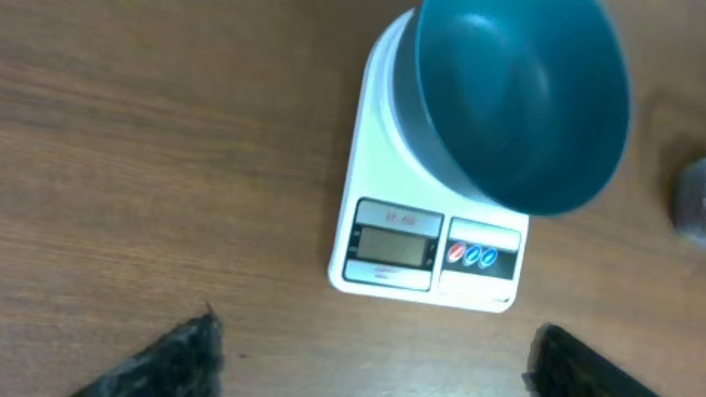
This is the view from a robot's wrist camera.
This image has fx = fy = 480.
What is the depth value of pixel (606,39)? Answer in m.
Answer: 0.309 m.
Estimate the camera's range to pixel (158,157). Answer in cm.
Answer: 28.9 cm.
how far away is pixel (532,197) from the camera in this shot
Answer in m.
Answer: 0.305 m.
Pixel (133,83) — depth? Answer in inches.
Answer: 11.3 in.
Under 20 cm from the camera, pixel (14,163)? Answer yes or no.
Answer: No.
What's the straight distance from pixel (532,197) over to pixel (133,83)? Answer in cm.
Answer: 25.4 cm.
